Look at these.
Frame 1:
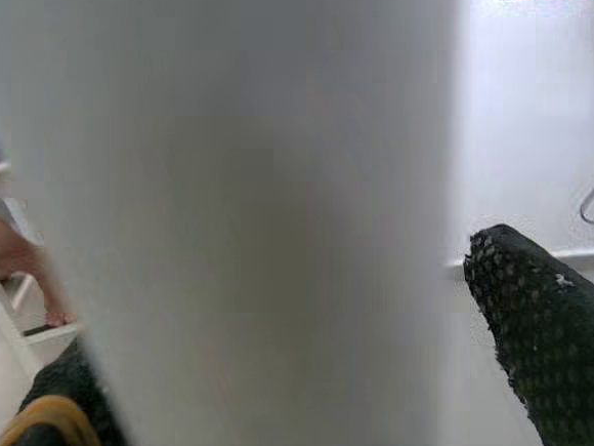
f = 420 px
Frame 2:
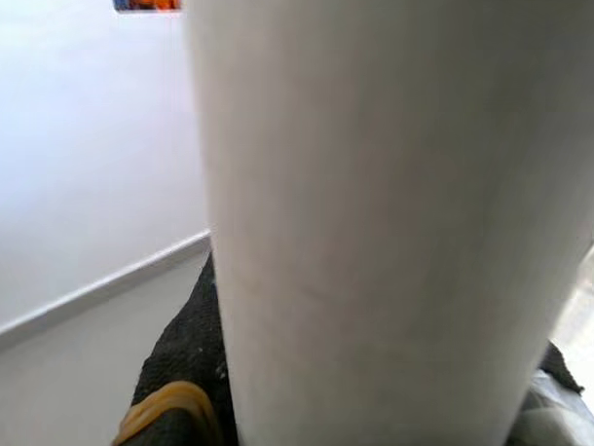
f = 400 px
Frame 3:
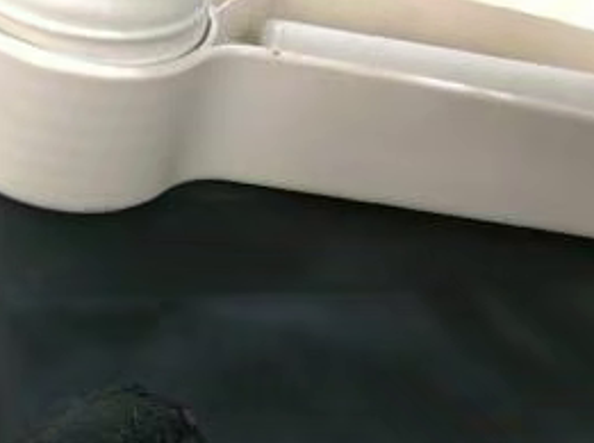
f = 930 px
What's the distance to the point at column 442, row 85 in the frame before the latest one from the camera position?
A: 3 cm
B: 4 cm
B: 4 cm
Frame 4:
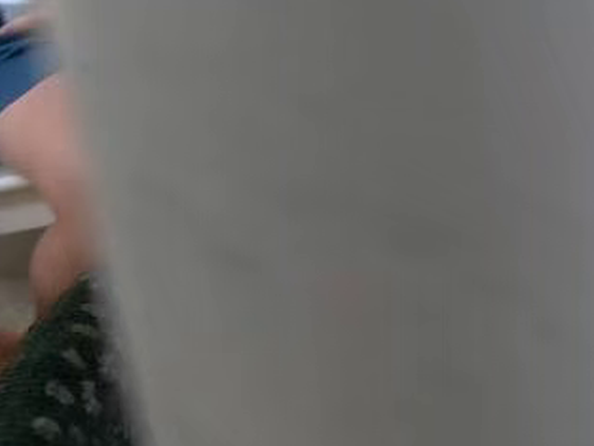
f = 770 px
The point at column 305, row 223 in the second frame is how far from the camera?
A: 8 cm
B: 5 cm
B: 5 cm
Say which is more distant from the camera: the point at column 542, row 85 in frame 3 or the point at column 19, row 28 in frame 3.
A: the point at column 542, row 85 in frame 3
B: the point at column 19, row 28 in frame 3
A: the point at column 542, row 85 in frame 3
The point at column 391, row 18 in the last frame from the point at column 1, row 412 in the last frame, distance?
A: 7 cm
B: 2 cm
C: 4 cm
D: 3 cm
C: 4 cm
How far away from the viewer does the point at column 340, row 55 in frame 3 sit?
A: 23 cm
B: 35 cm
A: 23 cm
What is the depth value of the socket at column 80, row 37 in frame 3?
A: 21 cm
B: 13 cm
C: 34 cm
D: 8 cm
A: 21 cm
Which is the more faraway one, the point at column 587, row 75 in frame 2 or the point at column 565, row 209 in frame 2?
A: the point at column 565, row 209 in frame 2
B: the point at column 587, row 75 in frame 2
A: the point at column 565, row 209 in frame 2
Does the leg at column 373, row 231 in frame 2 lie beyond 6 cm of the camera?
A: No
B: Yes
A: No
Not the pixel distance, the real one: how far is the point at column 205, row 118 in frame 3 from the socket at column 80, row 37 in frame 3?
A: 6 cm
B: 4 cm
B: 4 cm
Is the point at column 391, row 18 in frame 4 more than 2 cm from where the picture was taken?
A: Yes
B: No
A: Yes
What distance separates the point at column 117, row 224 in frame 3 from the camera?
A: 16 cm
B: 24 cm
B: 24 cm
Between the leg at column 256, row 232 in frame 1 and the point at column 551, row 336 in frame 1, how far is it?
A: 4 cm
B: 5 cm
B: 5 cm
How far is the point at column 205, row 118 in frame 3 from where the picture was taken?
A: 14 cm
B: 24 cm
B: 24 cm
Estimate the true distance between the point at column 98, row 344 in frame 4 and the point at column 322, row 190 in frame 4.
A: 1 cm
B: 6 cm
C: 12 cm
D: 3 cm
D: 3 cm
